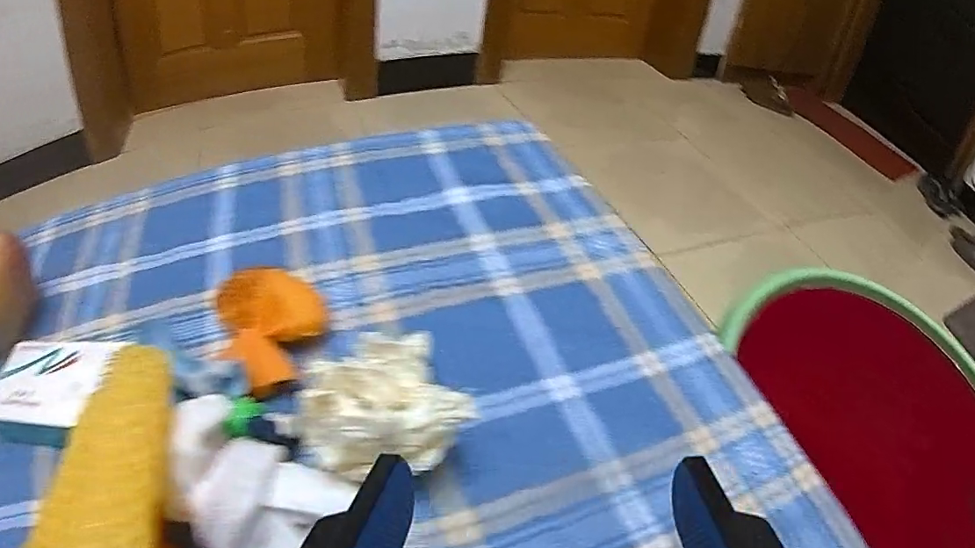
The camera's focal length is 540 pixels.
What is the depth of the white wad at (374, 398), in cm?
18.3
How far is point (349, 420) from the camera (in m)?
0.164
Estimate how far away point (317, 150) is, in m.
0.349
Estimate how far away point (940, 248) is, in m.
1.586
